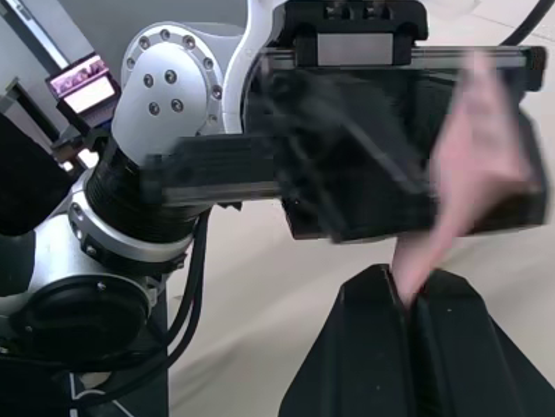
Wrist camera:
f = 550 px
Let me know the depth of the pinkish-tan strap near (474, 144). In inches, please. Format: JSON
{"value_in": 3.0}
Which one is farther, camera-wise: the point at (324, 156) or the point at (138, 173)? Format: JSON
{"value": "point at (138, 173)"}
Depth-wise, which is further back, the point at (483, 115) or the point at (63, 204)? Format: JSON
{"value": "point at (63, 204)"}
The point at (424, 179) to the point at (230, 105), how far? In inches, please. Format: JSON
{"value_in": 3.9}
which is nearer, the point at (230, 105) or the point at (424, 179)
Format: JSON
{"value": "point at (424, 179)"}
